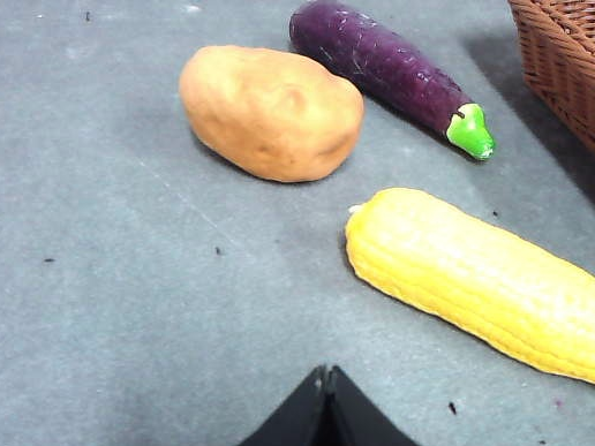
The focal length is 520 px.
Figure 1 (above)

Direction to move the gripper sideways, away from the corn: left.
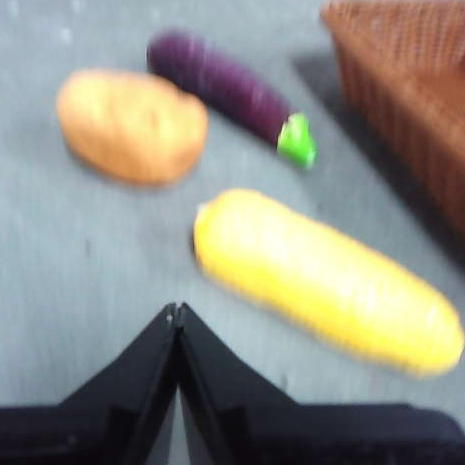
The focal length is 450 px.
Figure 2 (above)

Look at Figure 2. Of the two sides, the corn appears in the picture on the right.
